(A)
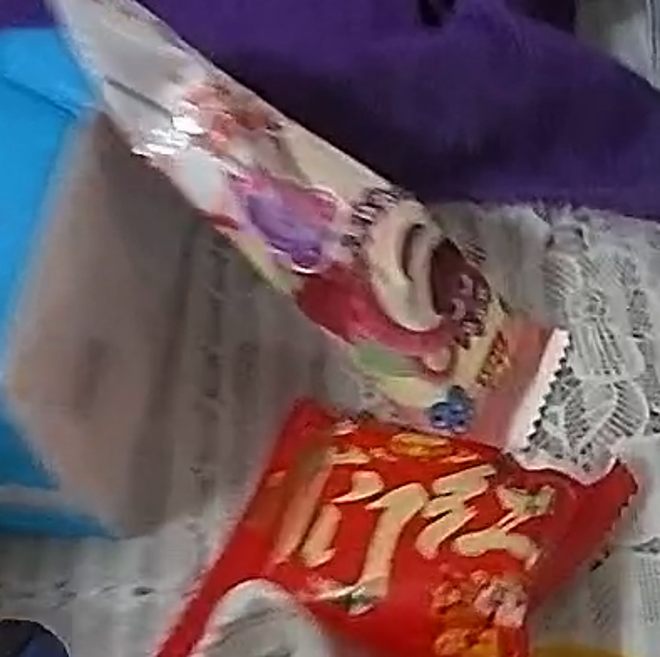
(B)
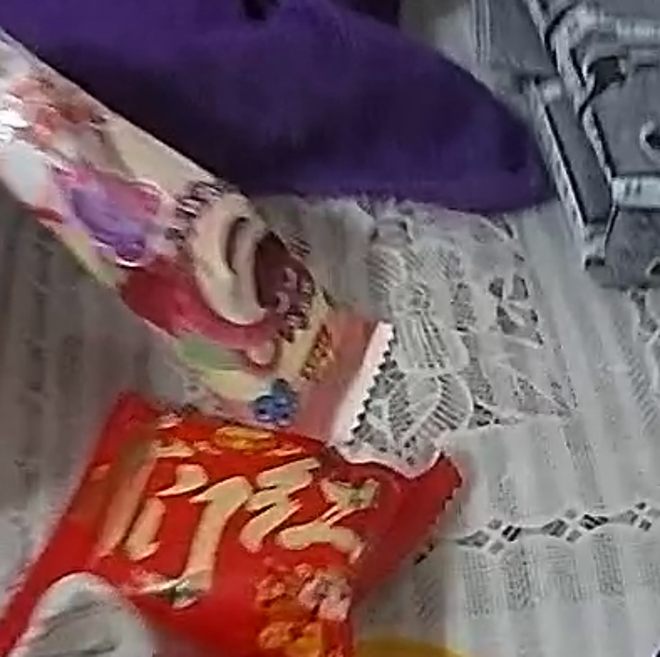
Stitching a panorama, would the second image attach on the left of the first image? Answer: no
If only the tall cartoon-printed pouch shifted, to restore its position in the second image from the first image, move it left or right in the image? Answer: left
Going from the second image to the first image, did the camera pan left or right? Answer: left
